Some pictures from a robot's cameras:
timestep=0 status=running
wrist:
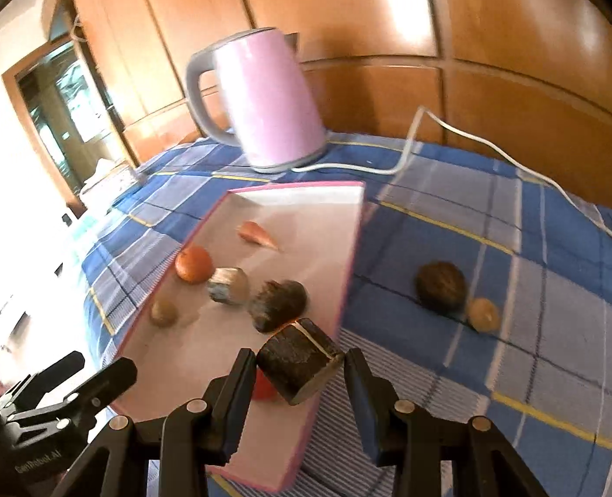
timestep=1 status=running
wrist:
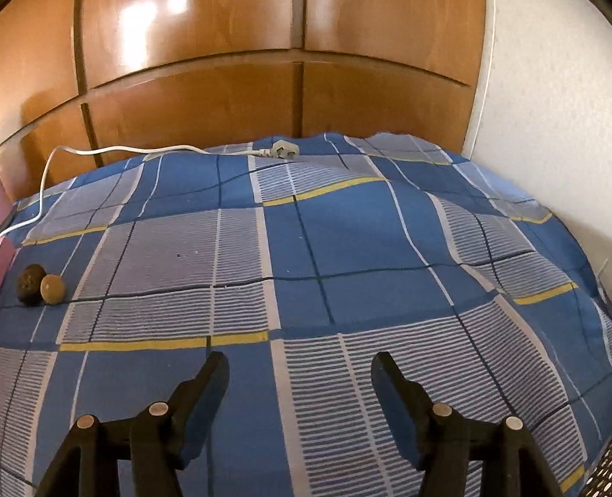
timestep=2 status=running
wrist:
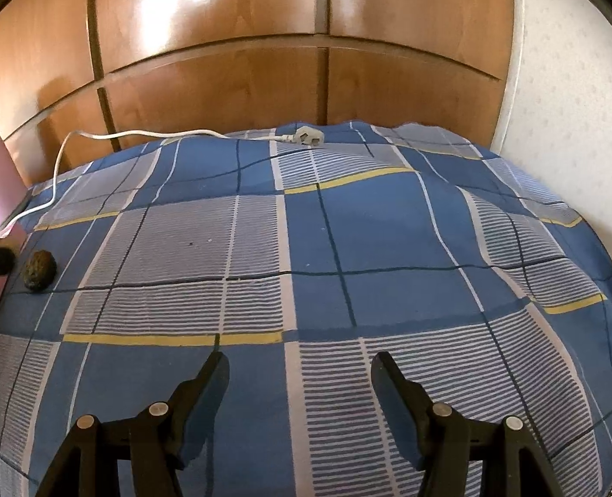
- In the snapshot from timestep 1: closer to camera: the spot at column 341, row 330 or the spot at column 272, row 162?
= spot at column 341, row 330
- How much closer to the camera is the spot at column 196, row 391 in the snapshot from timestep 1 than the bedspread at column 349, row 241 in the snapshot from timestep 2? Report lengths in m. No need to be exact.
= 0.12
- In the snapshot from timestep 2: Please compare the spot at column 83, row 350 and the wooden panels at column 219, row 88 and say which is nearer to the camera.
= spot at column 83, row 350
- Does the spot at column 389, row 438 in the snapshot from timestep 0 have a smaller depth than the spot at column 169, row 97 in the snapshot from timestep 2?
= Yes.
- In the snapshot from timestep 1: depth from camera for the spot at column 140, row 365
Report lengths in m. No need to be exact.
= 0.13
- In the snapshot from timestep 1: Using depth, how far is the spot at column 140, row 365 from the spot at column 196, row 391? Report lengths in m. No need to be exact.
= 0.08
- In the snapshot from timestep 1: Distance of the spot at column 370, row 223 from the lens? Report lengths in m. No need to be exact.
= 0.24
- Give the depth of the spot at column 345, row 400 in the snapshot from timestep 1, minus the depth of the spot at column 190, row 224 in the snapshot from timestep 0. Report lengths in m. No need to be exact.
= -0.26
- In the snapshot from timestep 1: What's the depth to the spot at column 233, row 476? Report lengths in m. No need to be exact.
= 0.08
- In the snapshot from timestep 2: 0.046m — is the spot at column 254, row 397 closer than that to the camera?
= No.
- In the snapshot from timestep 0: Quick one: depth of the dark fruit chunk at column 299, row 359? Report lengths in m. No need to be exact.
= 0.10
